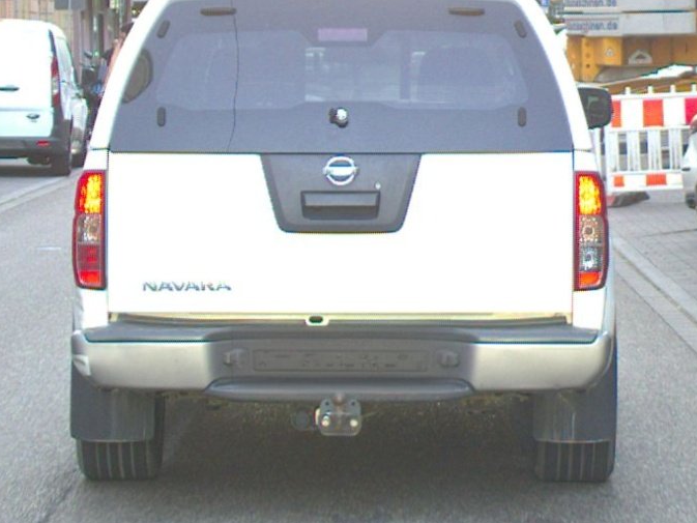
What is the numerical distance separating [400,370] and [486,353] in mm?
278

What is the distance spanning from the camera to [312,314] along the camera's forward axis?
11.2m

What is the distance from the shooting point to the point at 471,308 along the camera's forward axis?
36.6 ft

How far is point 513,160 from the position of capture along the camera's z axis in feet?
36.4

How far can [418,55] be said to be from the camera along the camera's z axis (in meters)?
11.4

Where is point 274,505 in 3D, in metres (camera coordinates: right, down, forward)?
(-0.24, 0.80, 11.73)

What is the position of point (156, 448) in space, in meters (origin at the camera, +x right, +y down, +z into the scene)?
(-0.63, 0.62, 11.85)

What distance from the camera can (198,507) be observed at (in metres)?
11.7

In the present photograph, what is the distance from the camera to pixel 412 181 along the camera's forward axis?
11121mm

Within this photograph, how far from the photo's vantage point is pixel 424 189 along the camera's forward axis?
36.4ft

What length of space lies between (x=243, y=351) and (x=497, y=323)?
80cm

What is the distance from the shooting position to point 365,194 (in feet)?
36.3

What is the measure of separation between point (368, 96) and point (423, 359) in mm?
1731

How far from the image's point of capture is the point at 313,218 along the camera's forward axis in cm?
1110

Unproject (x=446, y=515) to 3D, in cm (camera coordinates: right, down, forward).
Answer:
(32, 82, 1156)
